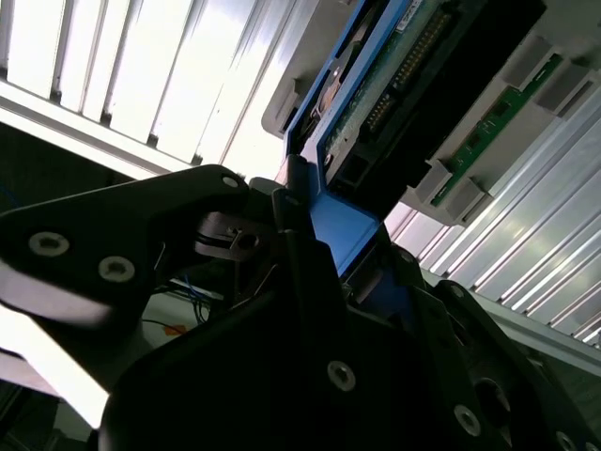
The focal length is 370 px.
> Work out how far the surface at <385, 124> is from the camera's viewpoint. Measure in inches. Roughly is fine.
5 inches.
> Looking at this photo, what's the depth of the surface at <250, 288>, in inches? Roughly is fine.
4 inches.
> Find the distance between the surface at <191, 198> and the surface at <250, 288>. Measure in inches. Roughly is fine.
1 inch.
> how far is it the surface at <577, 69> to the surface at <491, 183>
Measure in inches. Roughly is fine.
4 inches.
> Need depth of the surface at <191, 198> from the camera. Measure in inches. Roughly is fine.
4 inches.
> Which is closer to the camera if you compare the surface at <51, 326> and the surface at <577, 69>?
The surface at <51, 326>.
